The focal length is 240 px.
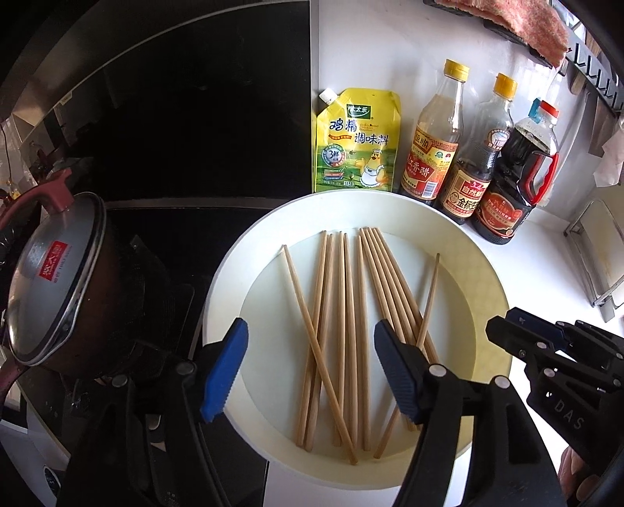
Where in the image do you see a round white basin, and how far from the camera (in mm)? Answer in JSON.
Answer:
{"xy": [234, 269], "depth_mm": 220}

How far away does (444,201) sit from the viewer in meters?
0.333

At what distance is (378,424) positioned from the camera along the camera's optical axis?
0.173 meters

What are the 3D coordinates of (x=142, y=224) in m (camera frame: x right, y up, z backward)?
(-0.305, 0.066, -0.349)

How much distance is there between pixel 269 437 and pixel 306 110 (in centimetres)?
32.8

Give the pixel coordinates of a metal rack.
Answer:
(600, 254)

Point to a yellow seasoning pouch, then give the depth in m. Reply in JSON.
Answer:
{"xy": [357, 140], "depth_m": 0.319}

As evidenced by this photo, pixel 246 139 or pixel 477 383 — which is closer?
pixel 477 383

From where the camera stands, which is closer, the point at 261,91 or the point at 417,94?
the point at 261,91

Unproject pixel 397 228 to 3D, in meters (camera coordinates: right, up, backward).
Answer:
(0.109, 0.041, -0.286)

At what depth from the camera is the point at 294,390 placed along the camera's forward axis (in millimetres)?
194

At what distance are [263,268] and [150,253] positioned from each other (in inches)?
5.93

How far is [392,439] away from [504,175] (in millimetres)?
373

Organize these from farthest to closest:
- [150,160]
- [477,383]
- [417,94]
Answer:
[150,160]
[417,94]
[477,383]

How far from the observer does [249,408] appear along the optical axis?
0.169 m

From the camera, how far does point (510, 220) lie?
27.6 centimetres

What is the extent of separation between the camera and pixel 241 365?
0.678ft

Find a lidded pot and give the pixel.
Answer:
(54,281)

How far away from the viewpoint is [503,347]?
0.361ft

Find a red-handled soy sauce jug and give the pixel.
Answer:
(518, 176)

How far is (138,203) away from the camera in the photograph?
14.93 inches

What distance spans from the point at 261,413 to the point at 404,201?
0.881 ft
